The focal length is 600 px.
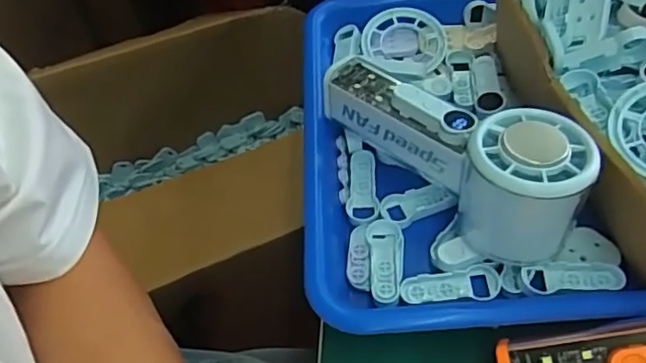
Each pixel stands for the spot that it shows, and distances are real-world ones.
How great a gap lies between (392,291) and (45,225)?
6.69 inches

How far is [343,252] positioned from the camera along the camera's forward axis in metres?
0.33

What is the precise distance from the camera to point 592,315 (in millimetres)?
275

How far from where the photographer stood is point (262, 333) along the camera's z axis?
1.667 ft

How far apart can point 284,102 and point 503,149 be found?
661 millimetres

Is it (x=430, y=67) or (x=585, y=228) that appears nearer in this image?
(x=585, y=228)

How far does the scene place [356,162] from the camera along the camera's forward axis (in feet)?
1.20

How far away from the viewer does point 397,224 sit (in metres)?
0.33

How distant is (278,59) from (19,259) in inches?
23.81

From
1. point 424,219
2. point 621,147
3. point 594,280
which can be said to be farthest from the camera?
point 424,219

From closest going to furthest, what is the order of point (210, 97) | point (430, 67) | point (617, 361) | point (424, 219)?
point (617, 361)
point (424, 219)
point (430, 67)
point (210, 97)

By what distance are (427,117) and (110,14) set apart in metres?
1.25

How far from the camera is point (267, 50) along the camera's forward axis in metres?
0.82

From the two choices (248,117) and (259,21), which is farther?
(248,117)

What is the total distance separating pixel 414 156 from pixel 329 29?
0.478 ft

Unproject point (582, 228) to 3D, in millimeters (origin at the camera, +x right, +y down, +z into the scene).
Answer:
(138, 25, 321)

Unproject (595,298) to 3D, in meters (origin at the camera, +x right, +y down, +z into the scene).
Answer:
(0.128, 0.055, 0.282)

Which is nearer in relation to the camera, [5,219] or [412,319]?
[5,219]

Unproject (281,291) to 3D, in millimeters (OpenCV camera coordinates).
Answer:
(-35, 95, 517)

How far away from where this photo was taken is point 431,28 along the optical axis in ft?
1.34

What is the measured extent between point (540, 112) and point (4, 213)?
0.800 ft

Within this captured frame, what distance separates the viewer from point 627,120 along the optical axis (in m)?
0.28

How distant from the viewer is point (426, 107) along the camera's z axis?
0.31 m
